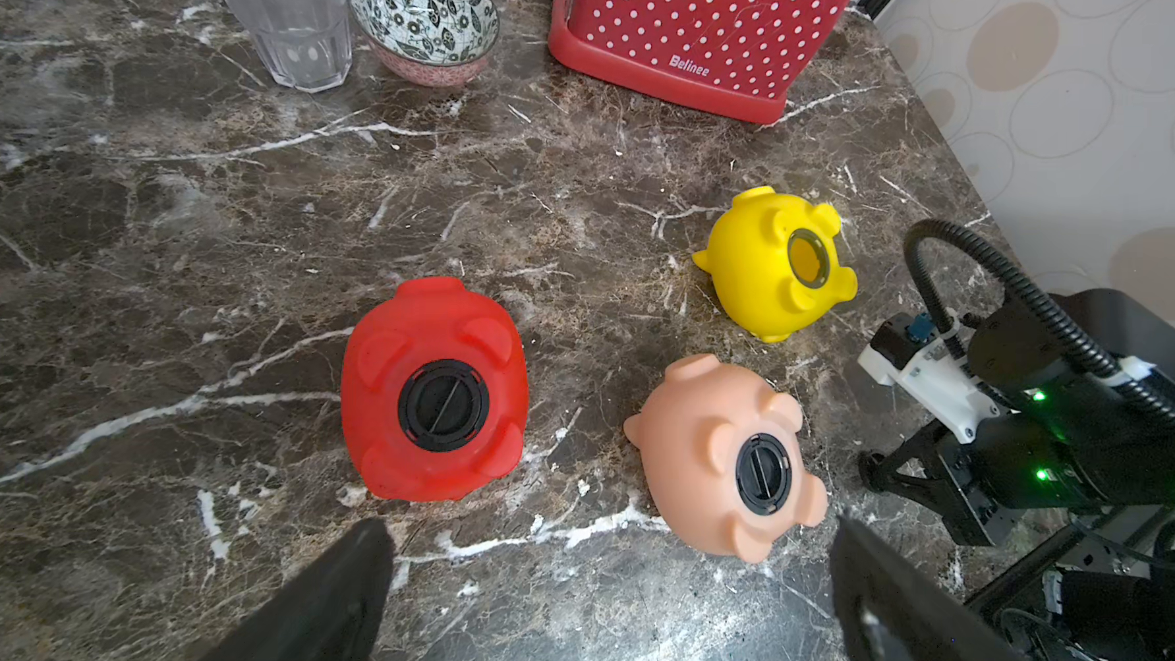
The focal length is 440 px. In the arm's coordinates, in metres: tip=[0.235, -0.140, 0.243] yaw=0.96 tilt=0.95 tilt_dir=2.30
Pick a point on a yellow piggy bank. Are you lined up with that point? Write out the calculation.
Yellow piggy bank: at (771, 263)
Where the gripper would land if it went straight down: (506, 530)
Offset right in the picture ≈ 0.175 m
Offset up in the picture ≈ 0.170 m
Picture right, in the arm's axes = (cos(yaw), sin(yaw)) = (cos(0.96), sin(0.96)) = (0.574, 0.819)
Picture up, in the arm's axes = (-sin(yaw), cos(yaw)) = (-0.819, 0.574)
Move = offset right × picture right + offset up × picture up = 0.175 × (0.574, 0.819) + 0.170 × (-0.819, 0.574) = (-0.039, 0.241) m
New position = tip + move = (0.235, -0.140) + (-0.039, 0.241) = (0.196, 0.101) m
Length of the move = √((-0.039)² + 0.241²) = 0.244 m
Lined up (within 0.02 m)? 0.244 ≥ 0.02, so no
